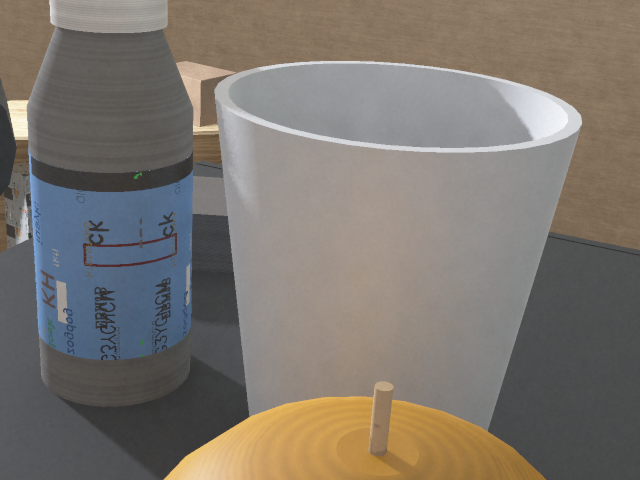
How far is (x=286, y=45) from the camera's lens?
4.204 metres

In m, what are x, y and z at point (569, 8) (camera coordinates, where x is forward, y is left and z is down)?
(3.614, -0.946, -0.878)

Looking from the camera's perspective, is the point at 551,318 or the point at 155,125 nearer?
the point at 155,125

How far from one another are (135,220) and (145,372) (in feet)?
0.152

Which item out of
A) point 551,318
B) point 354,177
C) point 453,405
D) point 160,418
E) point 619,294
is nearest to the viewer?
point 354,177

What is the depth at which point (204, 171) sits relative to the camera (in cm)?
46.8

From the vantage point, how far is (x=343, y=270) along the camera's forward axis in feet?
0.629

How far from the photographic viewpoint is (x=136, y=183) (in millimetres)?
246

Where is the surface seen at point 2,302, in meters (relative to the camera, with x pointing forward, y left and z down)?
(0.324, 0.108, 0.021)

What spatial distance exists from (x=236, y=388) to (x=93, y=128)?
0.295 ft

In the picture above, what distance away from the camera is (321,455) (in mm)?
129

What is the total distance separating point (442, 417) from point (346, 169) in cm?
5.6

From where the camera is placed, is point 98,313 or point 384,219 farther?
point 98,313

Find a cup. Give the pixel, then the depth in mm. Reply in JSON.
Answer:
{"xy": [386, 227], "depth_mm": 185}

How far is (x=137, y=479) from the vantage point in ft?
0.783

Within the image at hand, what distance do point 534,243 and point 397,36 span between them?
12.661 ft

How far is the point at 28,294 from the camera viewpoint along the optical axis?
0.331 m

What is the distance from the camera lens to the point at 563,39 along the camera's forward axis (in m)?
3.660
